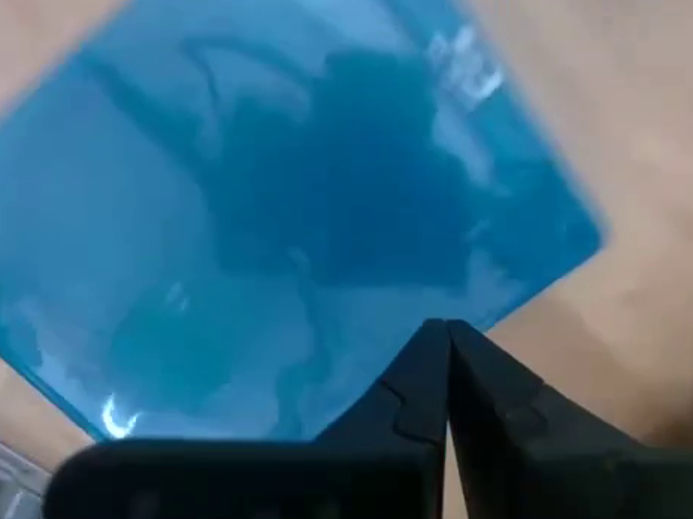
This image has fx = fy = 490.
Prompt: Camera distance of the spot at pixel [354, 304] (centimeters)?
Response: 16

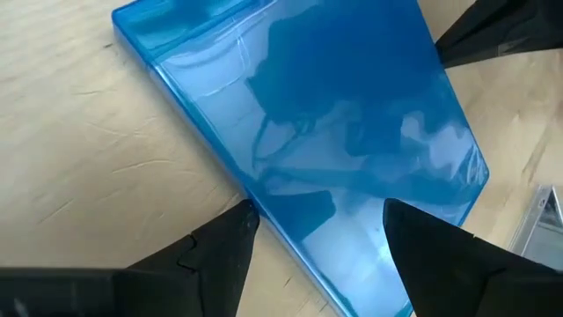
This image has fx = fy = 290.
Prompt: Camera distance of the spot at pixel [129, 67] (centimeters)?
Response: 9

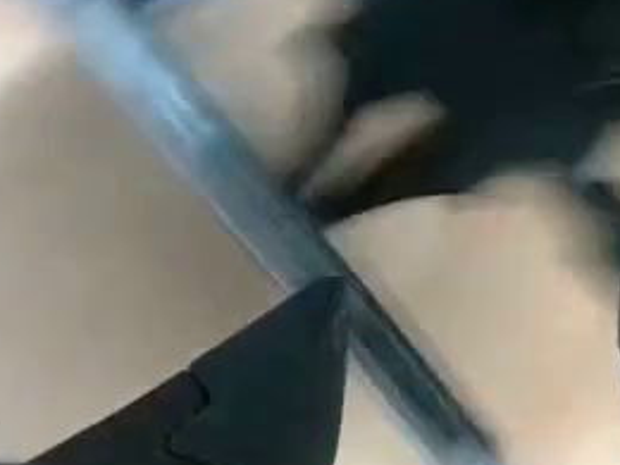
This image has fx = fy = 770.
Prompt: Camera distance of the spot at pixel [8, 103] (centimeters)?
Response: 24

